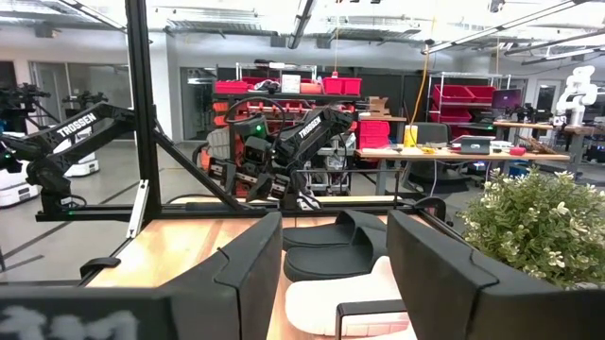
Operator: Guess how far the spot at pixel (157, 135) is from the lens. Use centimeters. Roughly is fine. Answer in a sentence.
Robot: The spot at pixel (157, 135) is at a depth of 73 cm.
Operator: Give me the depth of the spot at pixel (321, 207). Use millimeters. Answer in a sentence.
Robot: Along the camera's viewing axis, the spot at pixel (321, 207) is 851 mm out.
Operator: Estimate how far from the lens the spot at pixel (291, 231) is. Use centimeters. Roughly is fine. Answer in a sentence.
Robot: Looking through the camera, the spot at pixel (291, 231) is about 57 cm away.
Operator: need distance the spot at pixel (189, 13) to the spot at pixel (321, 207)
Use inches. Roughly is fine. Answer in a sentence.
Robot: The distance separating the spot at pixel (189, 13) and the spot at pixel (321, 207) is roughly 185 in.
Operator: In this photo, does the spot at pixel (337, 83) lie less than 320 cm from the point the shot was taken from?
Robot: Yes.
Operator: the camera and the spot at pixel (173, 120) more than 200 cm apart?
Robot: Yes.
